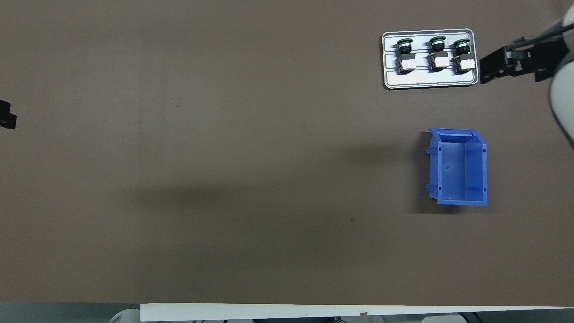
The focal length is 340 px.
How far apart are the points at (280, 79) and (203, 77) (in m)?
0.198
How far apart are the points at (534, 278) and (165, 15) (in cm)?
112.3
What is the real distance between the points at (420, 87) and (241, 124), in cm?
46.0
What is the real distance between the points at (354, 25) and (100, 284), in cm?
89.6
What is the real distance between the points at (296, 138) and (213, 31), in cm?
35.2
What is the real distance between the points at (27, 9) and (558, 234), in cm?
146.1
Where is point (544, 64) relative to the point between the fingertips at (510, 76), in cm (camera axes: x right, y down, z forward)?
-3.3, 0.8, -11.8
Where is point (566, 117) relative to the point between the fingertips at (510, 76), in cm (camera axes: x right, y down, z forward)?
-11.9, 8.6, -26.0
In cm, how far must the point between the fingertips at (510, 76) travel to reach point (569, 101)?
30.6
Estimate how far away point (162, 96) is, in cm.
85.8
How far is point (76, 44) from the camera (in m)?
0.877
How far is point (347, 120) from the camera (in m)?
0.854
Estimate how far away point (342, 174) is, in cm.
84.7
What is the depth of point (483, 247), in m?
0.836
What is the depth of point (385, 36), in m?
0.875
